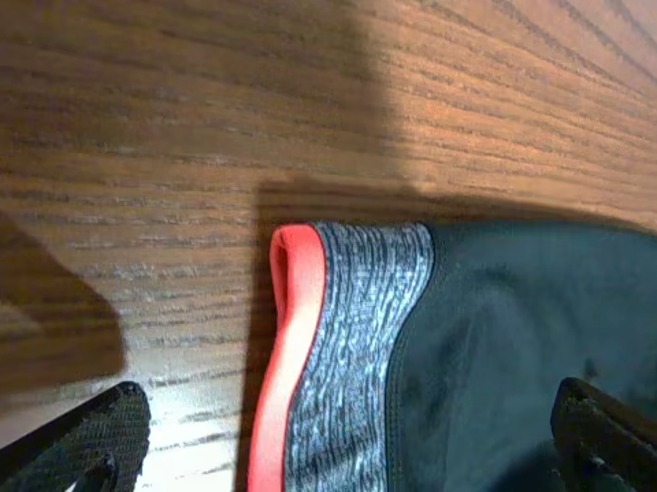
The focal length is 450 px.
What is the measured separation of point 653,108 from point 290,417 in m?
0.227

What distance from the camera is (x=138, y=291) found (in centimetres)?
10.4

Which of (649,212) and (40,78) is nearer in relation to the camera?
(40,78)

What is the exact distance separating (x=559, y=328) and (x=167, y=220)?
0.186 meters

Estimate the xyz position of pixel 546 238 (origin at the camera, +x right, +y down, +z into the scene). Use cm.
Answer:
(9.1, -0.3, 18.3)

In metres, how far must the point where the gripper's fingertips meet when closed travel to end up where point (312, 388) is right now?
0.030

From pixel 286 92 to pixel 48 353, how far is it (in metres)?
0.081

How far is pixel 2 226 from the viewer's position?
3.44 inches

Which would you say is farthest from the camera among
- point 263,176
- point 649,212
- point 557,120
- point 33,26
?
point 649,212

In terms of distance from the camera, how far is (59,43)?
86mm

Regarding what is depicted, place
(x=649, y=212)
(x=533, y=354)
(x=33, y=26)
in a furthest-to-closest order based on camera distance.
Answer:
(x=649, y=212) > (x=533, y=354) > (x=33, y=26)

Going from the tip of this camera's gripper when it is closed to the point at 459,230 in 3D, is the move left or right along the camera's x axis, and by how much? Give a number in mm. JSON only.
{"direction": "right", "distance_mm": 44}

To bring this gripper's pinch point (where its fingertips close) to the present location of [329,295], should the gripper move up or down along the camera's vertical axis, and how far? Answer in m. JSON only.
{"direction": "up", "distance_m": 0.021}

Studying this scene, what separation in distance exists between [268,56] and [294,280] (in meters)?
0.055

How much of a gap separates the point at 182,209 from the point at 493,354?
139 millimetres

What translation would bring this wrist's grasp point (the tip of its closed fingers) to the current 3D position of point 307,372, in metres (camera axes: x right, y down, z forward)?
(-0.007, 0.000, 0.024)

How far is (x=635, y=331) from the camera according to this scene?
26.3cm

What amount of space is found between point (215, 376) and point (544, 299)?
5.82 inches

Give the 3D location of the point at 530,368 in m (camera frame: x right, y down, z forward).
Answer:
(0.093, 0.056, 0.200)

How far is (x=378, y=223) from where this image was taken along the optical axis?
0.452 feet

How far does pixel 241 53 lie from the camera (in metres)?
0.104

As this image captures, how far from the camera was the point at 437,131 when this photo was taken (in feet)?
0.465

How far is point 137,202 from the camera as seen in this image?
99 millimetres

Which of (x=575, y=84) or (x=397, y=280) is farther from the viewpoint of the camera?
(x=575, y=84)

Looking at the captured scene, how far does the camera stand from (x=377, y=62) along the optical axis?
4.88 inches

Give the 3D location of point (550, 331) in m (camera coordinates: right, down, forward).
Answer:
(0.104, 0.040, 0.204)

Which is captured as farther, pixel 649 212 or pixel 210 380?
pixel 649 212
